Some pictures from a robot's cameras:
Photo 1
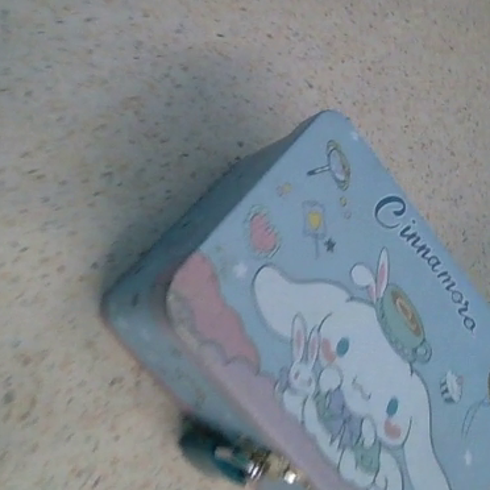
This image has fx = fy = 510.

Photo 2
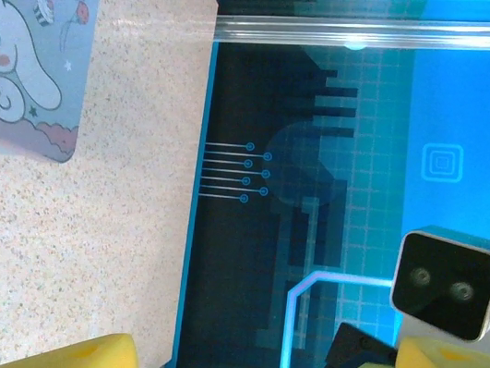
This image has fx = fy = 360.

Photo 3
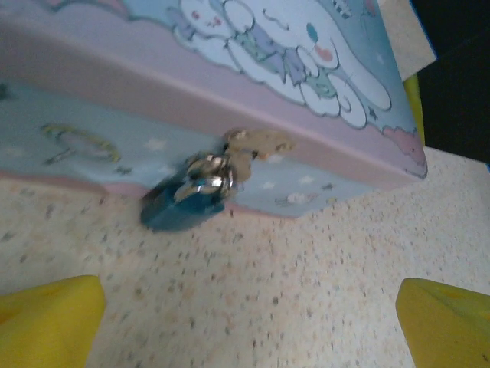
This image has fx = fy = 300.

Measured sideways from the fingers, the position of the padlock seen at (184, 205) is one inch left.
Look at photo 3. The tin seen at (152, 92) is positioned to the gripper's left.
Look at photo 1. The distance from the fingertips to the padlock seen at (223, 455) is six inches.
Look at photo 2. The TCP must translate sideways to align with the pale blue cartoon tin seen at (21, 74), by five inches left.
